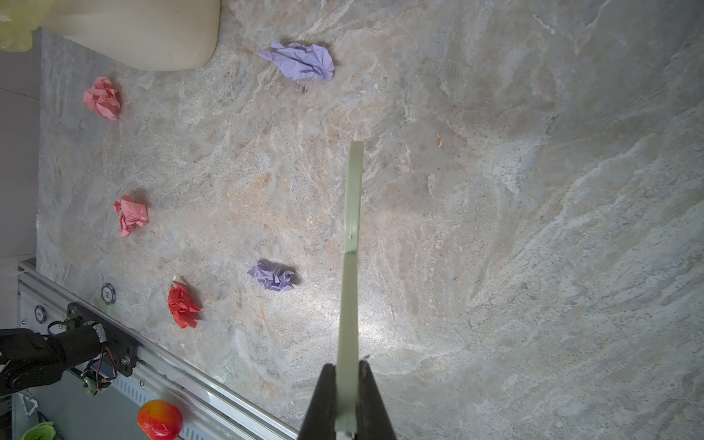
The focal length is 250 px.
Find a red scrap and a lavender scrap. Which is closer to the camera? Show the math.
Red scrap: at (183, 305), depth ≈ 38.6 cm
Lavender scrap: at (300, 61), depth ≈ 30.1 cm
Depths: 30.1 < 38.6
Closer to the camera: lavender scrap
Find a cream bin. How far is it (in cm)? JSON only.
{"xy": [145, 34], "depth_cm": 29.0}
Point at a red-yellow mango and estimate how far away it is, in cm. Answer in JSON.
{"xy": [160, 418], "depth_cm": 40.2}
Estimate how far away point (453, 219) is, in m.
0.270
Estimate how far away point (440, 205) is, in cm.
27.3
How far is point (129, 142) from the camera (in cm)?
42.7
